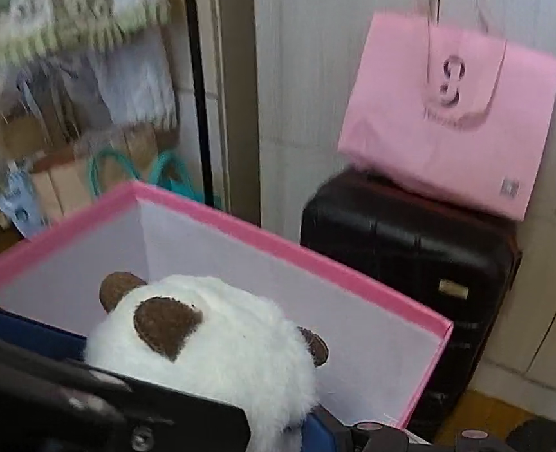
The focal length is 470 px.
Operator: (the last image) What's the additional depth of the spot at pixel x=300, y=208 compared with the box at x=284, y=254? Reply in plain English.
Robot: I'd say 826mm.
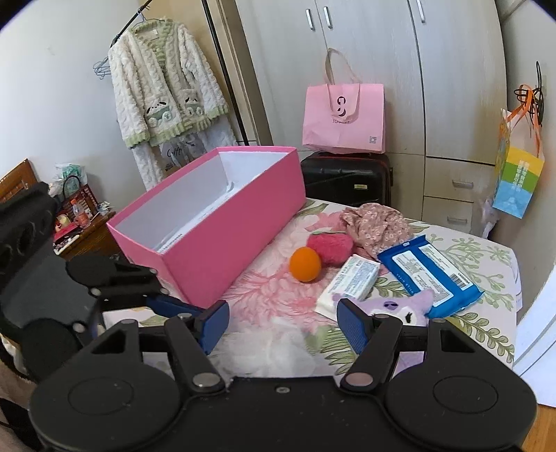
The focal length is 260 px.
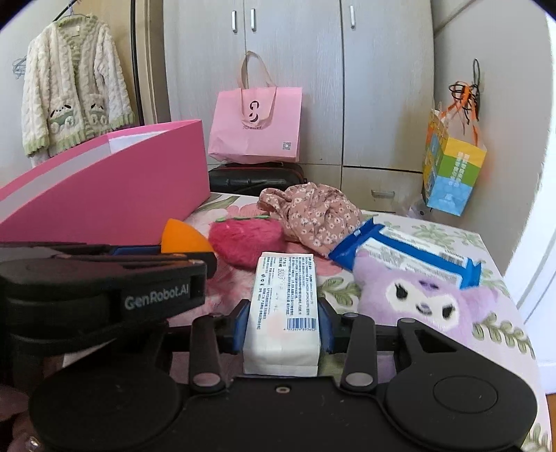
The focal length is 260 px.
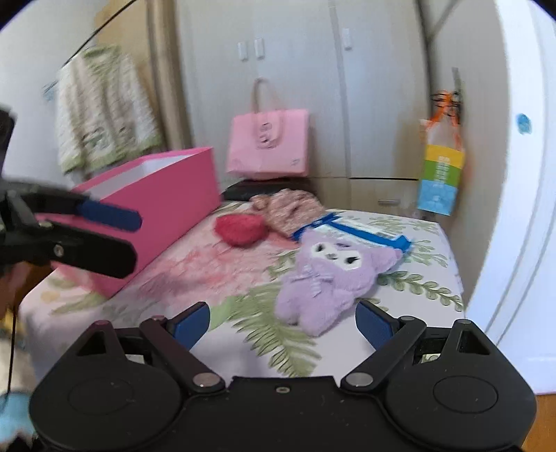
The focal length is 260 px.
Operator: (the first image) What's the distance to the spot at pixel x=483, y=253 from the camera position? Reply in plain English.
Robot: It's roughly 675mm from the lens.
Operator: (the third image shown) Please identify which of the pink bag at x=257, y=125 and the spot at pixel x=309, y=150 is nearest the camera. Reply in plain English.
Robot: The pink bag at x=257, y=125, I think.
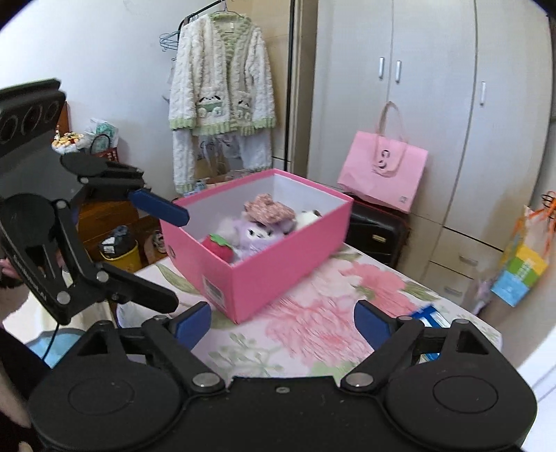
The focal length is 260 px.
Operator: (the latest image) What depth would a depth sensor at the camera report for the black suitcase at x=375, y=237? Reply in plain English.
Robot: Somewhere near 939mm.
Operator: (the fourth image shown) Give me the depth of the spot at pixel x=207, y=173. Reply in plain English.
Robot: It's about 414mm away.
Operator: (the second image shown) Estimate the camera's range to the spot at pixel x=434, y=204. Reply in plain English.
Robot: Depth: 1000mm.
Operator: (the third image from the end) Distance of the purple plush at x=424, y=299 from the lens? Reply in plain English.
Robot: 131mm, roughly.
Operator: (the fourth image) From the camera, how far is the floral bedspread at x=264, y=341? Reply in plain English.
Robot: The floral bedspread at x=264, y=341 sits about 198mm away.
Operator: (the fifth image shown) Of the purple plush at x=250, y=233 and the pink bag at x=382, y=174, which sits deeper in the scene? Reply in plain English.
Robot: My answer is the pink bag.
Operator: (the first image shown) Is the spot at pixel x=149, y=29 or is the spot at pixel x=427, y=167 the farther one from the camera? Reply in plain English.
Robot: the spot at pixel x=149, y=29
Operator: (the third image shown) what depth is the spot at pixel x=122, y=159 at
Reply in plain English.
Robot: Somewhere near 181mm.
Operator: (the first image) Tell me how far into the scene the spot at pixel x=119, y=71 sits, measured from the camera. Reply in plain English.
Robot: That's 1107mm.
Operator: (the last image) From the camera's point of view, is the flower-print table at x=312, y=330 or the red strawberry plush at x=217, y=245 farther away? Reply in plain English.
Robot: The red strawberry plush is further.
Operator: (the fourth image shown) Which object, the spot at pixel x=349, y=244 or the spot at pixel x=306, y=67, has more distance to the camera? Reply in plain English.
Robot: That's the spot at pixel x=306, y=67.
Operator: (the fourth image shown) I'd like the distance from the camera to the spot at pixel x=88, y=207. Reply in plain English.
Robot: Somewhere near 162mm.
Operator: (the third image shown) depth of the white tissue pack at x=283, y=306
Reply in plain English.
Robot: About 131mm from the camera.
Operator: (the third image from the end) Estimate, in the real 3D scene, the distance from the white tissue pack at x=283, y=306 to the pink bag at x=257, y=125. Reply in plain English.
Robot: Somewhere around 792mm.
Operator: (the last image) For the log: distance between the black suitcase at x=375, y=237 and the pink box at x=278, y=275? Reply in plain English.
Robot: Approximately 680mm.
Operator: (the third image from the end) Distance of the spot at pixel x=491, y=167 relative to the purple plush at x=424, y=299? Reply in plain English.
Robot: Best guess: 528mm.
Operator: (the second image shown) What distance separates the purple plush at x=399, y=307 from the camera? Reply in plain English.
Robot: I'd estimate 227mm.
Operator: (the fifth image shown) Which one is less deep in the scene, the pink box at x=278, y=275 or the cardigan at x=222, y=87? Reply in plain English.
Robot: I'd say the pink box.
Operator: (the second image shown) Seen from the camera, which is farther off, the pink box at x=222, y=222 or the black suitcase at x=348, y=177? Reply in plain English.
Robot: The black suitcase is farther.
